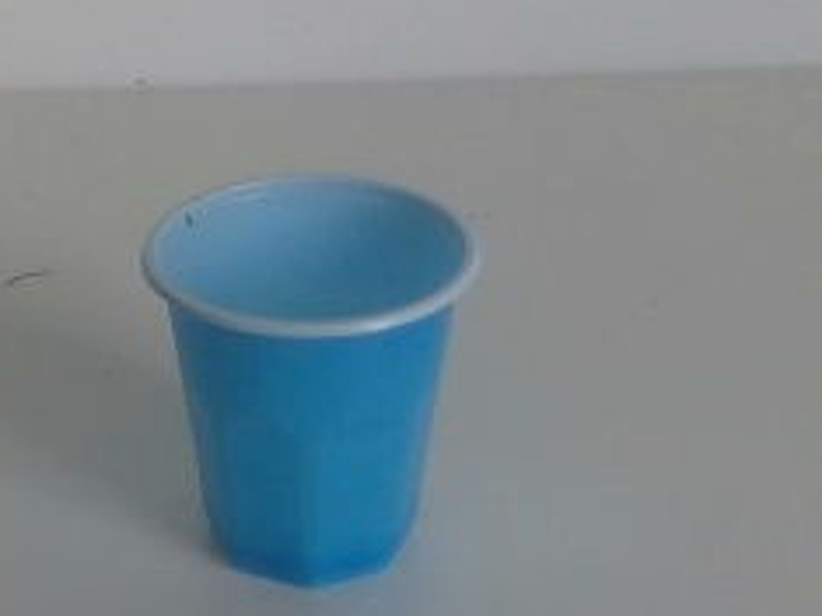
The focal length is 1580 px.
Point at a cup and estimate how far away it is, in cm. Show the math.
Position in the image: (313, 271)
Edges: (234, 565), (331, 175)
Apparent span = sqrt((331 - 234)**2 + (565 - 175)**2) = 402 px
Physical span ~ 9.7 cm
Distance from the camera = focal length * physical span / apparent span = 1580 * 9.7 / 402 = 38.1 cm
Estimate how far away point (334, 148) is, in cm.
59.0
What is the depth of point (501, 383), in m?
0.453
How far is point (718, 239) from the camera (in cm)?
52.2
